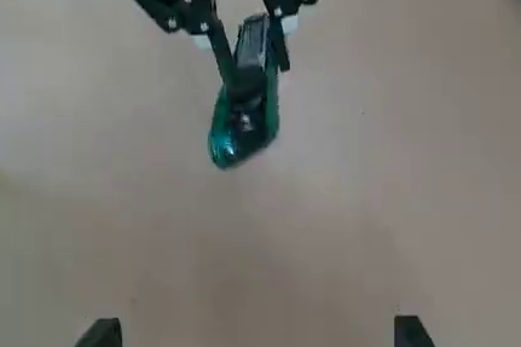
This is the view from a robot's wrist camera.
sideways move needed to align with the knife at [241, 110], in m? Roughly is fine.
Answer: 0.02 meters to the left.
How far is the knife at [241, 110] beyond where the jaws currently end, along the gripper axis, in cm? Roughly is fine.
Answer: Approximately 12 centimeters.
